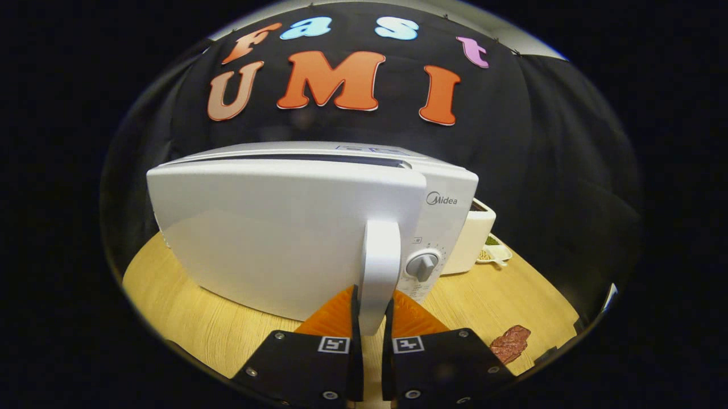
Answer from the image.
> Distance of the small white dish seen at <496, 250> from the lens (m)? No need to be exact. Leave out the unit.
0.40
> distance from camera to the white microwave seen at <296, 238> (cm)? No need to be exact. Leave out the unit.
13
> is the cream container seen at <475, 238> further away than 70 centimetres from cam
no
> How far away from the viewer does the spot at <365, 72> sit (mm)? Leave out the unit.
456
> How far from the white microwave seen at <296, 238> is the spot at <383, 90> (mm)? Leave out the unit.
621
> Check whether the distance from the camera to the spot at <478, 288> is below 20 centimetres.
no
